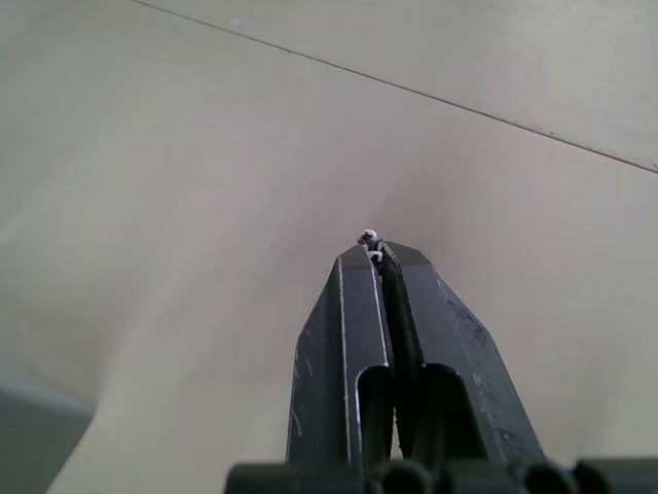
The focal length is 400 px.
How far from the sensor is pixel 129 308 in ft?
0.48

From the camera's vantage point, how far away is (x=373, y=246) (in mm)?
117

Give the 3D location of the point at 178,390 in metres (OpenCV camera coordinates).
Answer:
(-0.048, 0.047, 0.127)

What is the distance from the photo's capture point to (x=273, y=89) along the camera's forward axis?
198 mm

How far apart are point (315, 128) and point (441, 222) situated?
73 mm

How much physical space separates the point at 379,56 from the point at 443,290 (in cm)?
16.3

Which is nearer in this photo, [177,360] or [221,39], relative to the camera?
[177,360]

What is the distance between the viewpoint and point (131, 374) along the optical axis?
133 mm

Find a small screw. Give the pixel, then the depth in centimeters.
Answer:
(368,236), 12.5 centimeters

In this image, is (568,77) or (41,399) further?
(568,77)

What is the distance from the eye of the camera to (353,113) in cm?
18.1

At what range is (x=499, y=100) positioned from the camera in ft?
0.57

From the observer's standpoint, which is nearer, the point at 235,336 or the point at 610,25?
the point at 235,336

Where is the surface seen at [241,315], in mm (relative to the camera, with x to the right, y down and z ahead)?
(-30, 24, 137)

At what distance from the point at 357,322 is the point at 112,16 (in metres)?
0.30

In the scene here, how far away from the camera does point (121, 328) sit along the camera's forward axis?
0.14 meters

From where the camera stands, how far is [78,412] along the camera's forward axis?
5.05 inches

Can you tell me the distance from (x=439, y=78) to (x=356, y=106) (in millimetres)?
41
